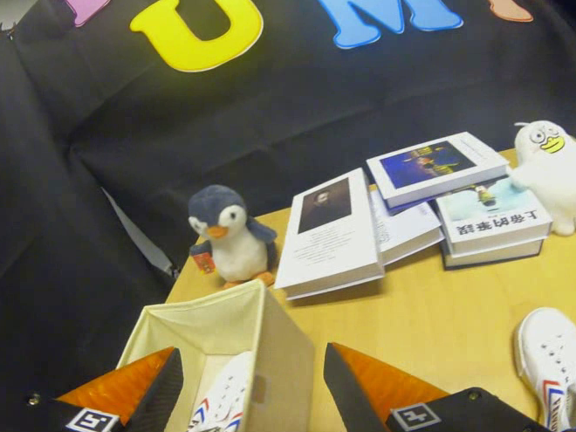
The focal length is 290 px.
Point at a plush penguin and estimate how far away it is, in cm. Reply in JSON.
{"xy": [237, 243], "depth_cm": 51.8}
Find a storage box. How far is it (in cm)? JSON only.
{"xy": [229, 323], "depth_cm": 35.0}
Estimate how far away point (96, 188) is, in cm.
96.5
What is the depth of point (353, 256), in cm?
38.0
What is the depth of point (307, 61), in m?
0.56
